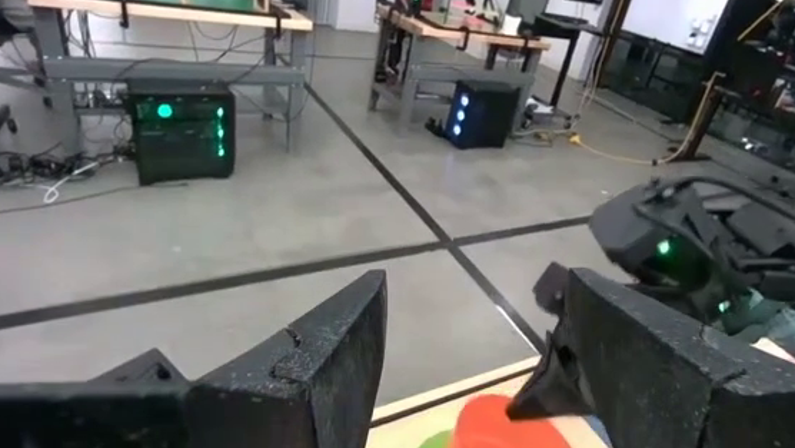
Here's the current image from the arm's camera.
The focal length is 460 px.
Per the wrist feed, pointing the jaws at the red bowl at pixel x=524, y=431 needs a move down.
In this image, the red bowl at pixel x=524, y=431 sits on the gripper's right.
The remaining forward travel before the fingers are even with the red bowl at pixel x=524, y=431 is 216 mm.
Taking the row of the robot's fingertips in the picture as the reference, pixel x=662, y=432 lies below it.
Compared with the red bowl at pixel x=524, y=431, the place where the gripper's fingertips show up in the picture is higher.
